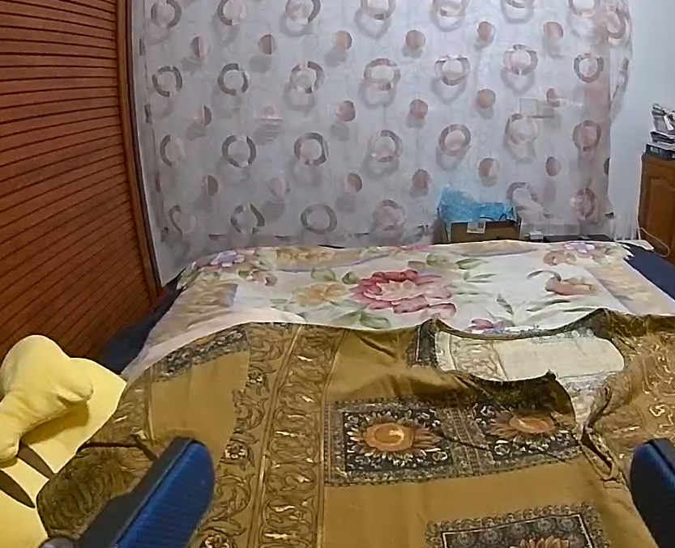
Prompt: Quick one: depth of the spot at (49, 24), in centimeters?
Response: about 81.9 centimeters

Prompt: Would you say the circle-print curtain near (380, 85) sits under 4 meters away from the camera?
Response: yep

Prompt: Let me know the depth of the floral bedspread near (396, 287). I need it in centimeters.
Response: about 133.2 centimeters

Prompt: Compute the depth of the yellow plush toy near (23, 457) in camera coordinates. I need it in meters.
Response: about 0.472 meters

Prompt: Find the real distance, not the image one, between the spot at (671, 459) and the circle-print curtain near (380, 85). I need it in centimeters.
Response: about 217.3 centimeters

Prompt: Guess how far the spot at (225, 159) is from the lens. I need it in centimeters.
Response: about 219.8 centimeters

